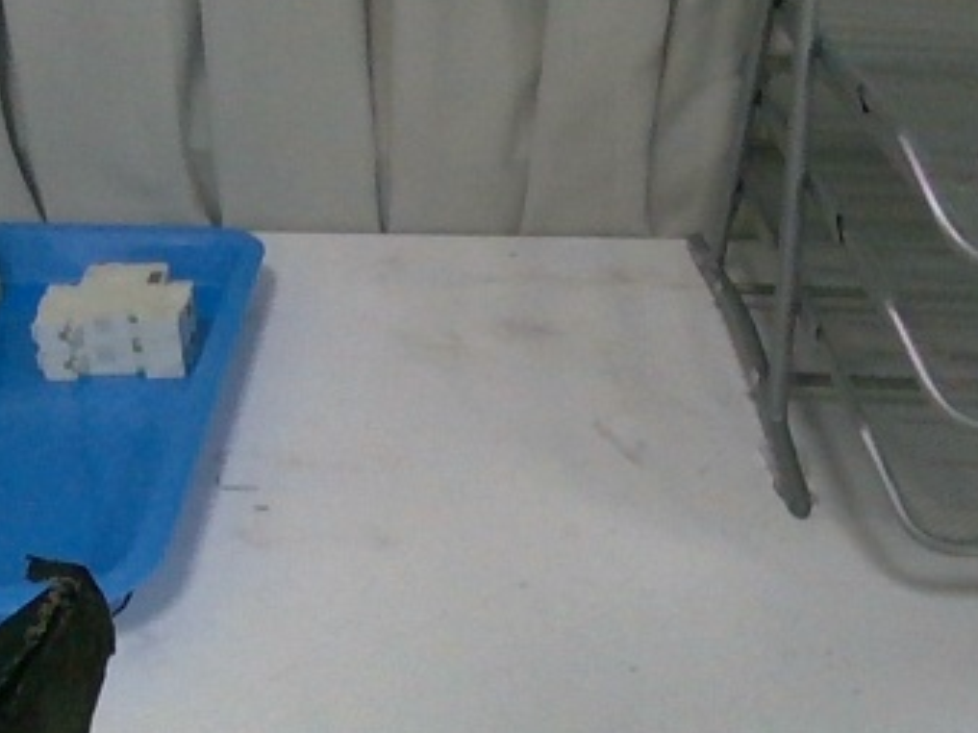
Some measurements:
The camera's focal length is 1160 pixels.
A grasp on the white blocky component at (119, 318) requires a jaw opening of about 8.1 centimetres.
